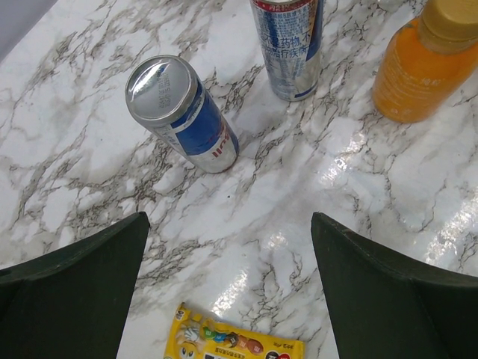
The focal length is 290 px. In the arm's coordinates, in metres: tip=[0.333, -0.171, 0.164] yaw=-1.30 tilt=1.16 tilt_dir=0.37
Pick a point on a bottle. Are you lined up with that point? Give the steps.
Bottle: at (430, 57)
Where the gripper would land if lowered vertically: (268, 241)
Gap right in the picture ≈ 0.131 m
Gap up in the picture ≈ 0.115 m
Picture right, in the arm's axes = (cos(yaw), sin(yaw)) = (cos(-1.30), sin(-1.30)) = (0.267, -0.964)
Picture up, in the arm's axes = (-sin(yaw), cos(yaw)) = (0.964, 0.267)
Move = gap right · picture right + gap up · picture up = 0.131 · (0.267, -0.964) + 0.115 · (0.964, 0.267) = (0.146, -0.096) m
Target = tip + move = (0.333, -0.171) + (0.146, -0.096) = (0.479, -0.267) m
Distance to move = √(0.146² + (-0.096)²) = 0.175 m
Lined up (within 0.02 m)? 0.175 ≥ 0.02, so no
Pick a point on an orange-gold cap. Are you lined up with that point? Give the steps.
Orange-gold cap: at (450, 19)
Where the gripper would land if lowered vertically: (268, 241)
Gap right in the picture ≈ 0.132 m
Gap up in the picture ≈ 0.119 m
Picture right, in the arm's axes = (cos(yaw), sin(yaw)) = (cos(-1.30), sin(-1.30)) = (0.267, -0.964)
Picture up, in the arm's axes = (-sin(yaw), cos(yaw)) = (0.964, 0.267)
Move = gap right · picture right + gap up · picture up = 0.132 · (0.267, -0.964) + 0.119 · (0.964, 0.267) = (0.150, -0.095) m
Target = tip + move = (0.333, -0.171) + (0.150, -0.095) = (0.483, -0.266) m
Distance to move = √(0.150² + (-0.095)²) = 0.178 m
Lined up (within 0.02 m)? 0.178 ≥ 0.02, so no
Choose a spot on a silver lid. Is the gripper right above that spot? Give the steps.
Silver lid: at (161, 86)
Where the gripper would land if lowered vertically: (268, 241)
Gap right in the picture ≈ -0.046 m
Gap up in the picture ≈ 0.089 m
Picture right, in the arm's axes = (cos(yaw), sin(yaw)) = (cos(-1.30), sin(-1.30)) = (0.267, -0.964)
Picture up, in the arm's axes = (-sin(yaw), cos(yaw)) = (0.964, 0.267)
Move = gap right · picture right + gap up · picture up = -0.046 · (0.267, -0.964) + 0.089 · (0.964, 0.267) = (0.074, 0.068) m
Target = tip + move = (0.333, -0.171) + (0.074, 0.068) = (0.407, -0.103) m
Distance to move = √(0.074² + 0.068²) = 0.100 m
Lined up (within 0.02 m)? 0.100 ≥ 0.02, so no
